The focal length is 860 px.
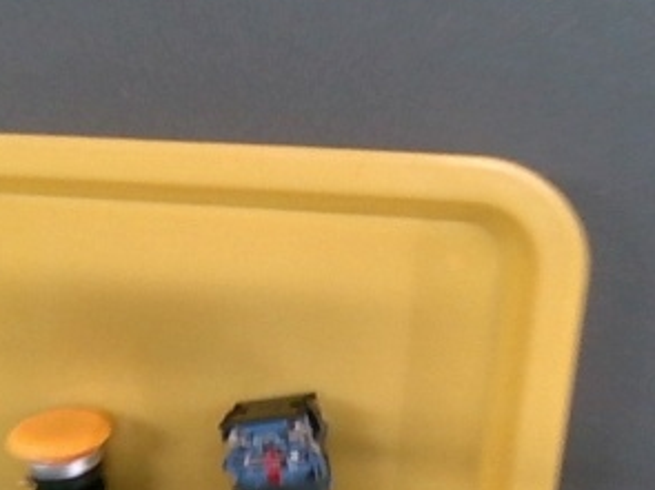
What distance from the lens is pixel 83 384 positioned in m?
0.334

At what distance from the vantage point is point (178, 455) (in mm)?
335

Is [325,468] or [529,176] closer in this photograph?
[529,176]

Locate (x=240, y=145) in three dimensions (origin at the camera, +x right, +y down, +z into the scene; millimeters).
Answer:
(-32, -35, 318)

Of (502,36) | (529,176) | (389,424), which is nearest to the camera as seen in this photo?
(529,176)

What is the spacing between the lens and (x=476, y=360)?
0.319m

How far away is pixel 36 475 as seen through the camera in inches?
12.12

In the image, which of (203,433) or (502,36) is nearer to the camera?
(502,36)

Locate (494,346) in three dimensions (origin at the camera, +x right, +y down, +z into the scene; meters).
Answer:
(0.060, 0.038, 0.316)

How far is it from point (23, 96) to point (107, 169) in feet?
0.187

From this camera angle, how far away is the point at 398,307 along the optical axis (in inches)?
12.55

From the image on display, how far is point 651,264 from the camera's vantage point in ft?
1.018

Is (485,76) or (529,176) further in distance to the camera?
(485,76)

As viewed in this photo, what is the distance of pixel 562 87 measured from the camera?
30.5cm

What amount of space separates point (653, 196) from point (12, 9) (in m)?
0.237

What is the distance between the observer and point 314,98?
313 mm

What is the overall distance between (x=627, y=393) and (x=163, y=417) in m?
0.174

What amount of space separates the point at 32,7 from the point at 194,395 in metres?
0.157

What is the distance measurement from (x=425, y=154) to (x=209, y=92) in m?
0.080

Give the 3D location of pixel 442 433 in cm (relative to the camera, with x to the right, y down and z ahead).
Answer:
(4.3, 7.1, 32.4)

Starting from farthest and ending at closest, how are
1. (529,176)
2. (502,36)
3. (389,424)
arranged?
(389,424) > (502,36) > (529,176)

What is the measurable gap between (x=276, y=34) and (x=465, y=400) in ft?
0.486

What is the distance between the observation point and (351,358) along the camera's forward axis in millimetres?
323
